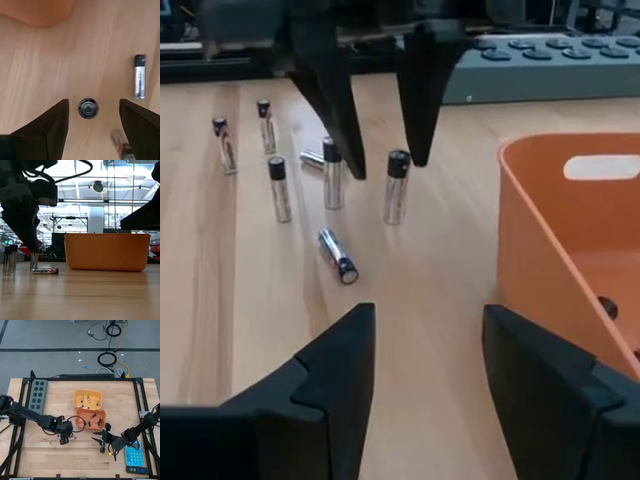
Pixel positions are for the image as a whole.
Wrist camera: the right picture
**Question:** fingertips—the darker orange bin at pixel (629, 266) distance? Reply in plain English.
**Answer:** Distance is 19.7 centimeters.

